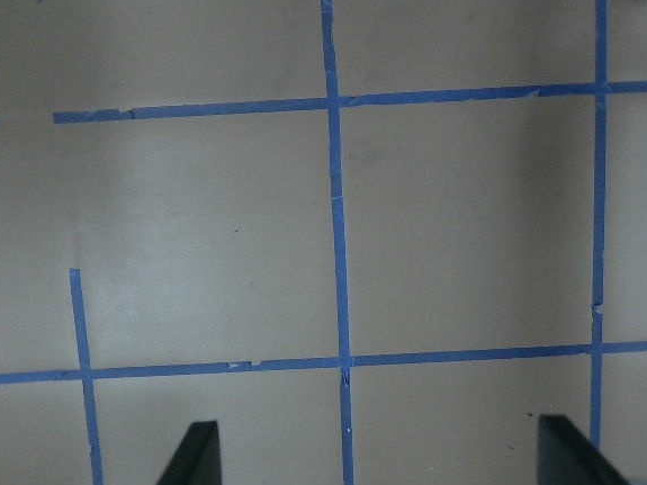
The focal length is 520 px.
1. How far into the scene is the spot at pixel (362, 152), counting from the camera? Answer in a sentence.
Judging by eye, the spot at pixel (362, 152) is 47.0 centimetres from the camera.
2. Along the viewing direction, how far away is the spot at pixel (602, 302)? Answer in a sentence.
From the lens, the spot at pixel (602, 302) is about 48.3 centimetres away.
3. How far back from the lens is the spot at pixel (341, 285)? Answer in a sentence.
The z-distance from the camera to the spot at pixel (341, 285) is 48.7 centimetres.
4. please estimate depth for the spot at pixel (289, 19)
Answer in a sentence.
From the viewpoint of this photo, the spot at pixel (289, 19) is 45.6 centimetres away.
